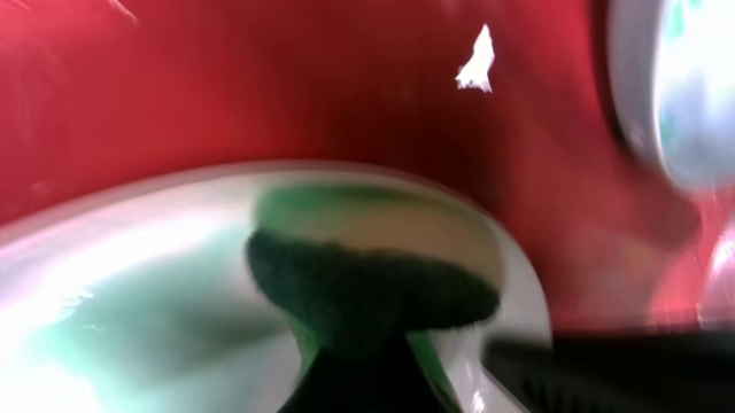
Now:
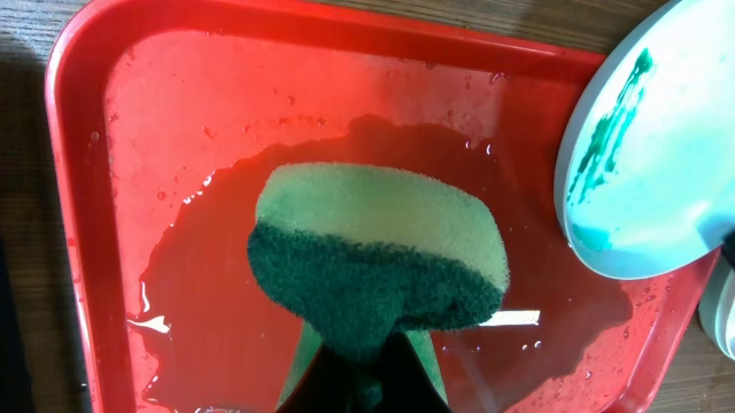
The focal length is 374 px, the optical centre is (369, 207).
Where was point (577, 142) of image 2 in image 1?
out of view
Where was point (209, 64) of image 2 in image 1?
out of view
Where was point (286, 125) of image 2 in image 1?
out of view
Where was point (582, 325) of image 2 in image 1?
[648, 253]
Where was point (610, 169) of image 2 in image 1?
out of view
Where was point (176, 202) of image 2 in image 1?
out of view
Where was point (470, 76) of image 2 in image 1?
out of view
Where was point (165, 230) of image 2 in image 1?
out of view
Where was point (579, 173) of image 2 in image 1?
out of view
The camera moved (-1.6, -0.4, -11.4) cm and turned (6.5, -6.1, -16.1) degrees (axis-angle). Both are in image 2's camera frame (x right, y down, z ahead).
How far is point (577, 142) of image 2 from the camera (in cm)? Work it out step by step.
Match in image 1: out of view, so can't triangulate
Depth by eye ≈ 20.0 cm
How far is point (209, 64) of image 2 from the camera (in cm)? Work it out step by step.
Match in image 1: out of view, so can't triangulate
Depth by eye ≈ 15.7 cm
